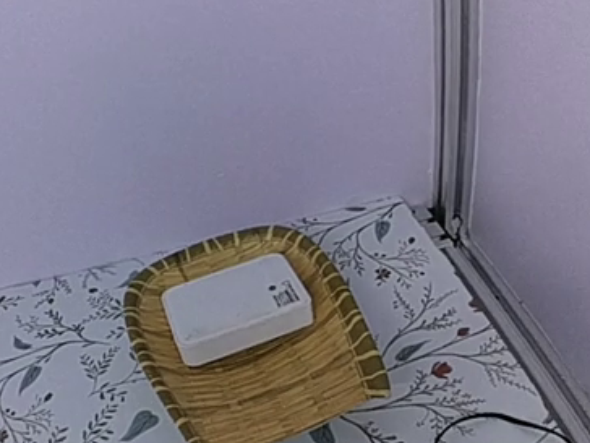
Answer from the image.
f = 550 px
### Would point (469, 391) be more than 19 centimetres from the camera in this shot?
yes

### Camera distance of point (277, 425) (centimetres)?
32.9 centimetres

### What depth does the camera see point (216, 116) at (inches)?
18.5 inches

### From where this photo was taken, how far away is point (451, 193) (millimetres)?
551 millimetres

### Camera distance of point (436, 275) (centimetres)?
46.0 centimetres

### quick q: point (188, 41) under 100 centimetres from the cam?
yes

